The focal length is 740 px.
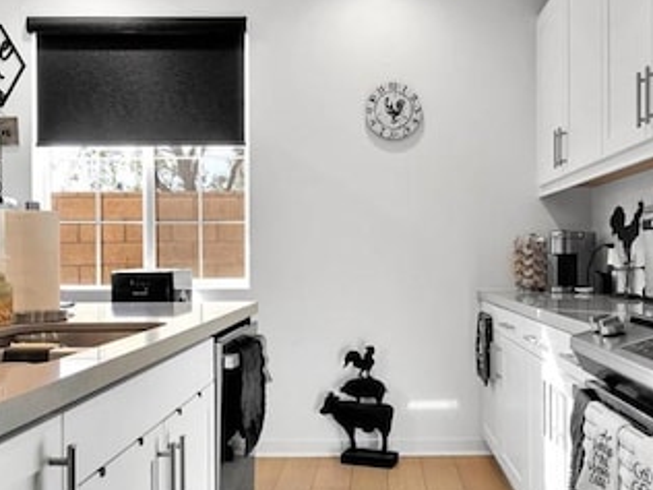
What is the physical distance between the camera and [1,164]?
14.2 ft

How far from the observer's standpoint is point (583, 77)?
3.12m

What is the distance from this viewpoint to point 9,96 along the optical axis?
436cm

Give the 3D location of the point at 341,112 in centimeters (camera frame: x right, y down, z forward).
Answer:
(10, -74, 420)

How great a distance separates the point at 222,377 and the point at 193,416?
357 mm

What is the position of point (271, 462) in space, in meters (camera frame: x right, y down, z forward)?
(-0.29, 1.18, 4.00)

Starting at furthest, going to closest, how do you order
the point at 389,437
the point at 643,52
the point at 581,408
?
the point at 389,437
the point at 643,52
the point at 581,408

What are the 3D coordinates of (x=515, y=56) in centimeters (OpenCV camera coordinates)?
(106, -105, 412)

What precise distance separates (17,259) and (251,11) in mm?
2602

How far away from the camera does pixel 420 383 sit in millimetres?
4095

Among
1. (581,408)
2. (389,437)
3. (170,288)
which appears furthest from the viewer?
(389,437)

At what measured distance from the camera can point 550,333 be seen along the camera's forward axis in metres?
2.37

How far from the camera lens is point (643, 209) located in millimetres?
2888

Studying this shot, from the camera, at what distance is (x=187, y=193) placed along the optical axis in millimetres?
4369

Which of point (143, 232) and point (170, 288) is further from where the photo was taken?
point (143, 232)

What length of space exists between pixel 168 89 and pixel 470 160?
68.0 inches

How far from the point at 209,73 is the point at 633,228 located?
2.43 metres

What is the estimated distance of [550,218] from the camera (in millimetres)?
4085

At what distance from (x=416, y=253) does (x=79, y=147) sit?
202 centimetres

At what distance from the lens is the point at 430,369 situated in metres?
4.09

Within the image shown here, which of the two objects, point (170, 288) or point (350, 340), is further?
point (350, 340)

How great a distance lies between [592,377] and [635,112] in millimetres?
1112

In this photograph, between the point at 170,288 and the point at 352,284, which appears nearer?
the point at 170,288
